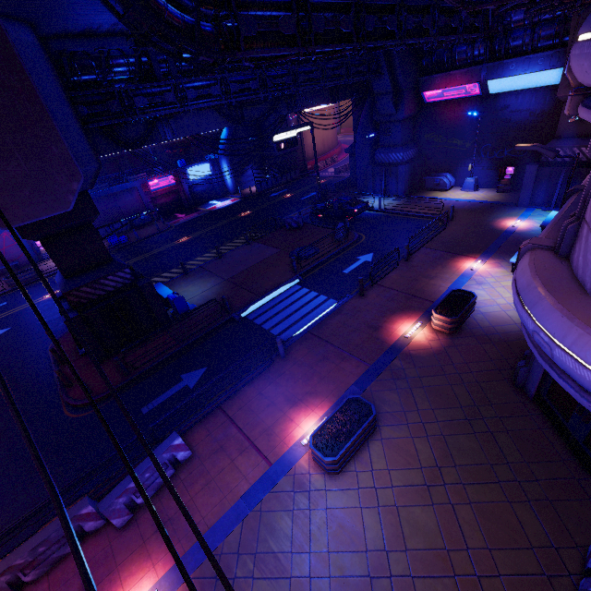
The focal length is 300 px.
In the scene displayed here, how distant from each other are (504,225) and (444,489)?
1776cm

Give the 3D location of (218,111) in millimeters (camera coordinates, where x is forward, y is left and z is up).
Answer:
(18406, 4803, 11475)

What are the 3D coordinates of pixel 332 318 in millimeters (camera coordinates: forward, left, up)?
(14242, -1803, -1090)

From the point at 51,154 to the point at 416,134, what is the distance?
28.4m

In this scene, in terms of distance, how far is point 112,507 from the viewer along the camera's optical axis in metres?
7.97

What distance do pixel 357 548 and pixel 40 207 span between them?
12.3 metres

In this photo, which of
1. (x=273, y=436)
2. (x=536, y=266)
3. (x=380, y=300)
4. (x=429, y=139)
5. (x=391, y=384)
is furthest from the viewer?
(x=429, y=139)

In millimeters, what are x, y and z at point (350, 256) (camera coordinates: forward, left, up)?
(19703, -3664, 2617)

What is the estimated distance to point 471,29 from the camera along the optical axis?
14.3 metres

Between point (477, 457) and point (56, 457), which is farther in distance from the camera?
point (56, 457)

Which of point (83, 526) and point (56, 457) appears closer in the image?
point (83, 526)

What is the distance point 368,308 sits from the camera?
14.4 m

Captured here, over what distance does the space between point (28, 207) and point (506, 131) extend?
29405mm

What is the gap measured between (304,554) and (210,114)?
21.9 m

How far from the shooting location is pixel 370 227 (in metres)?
23.1

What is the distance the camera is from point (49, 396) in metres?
13.4

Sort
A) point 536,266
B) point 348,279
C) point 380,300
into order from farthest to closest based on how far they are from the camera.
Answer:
point 348,279 > point 380,300 > point 536,266

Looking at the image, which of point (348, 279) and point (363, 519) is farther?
point (348, 279)

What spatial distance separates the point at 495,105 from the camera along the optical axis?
2233 cm

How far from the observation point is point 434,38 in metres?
12.2

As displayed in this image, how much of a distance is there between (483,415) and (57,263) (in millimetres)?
17583

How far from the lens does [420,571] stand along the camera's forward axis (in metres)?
6.41

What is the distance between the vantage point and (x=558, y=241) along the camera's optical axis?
7.09m
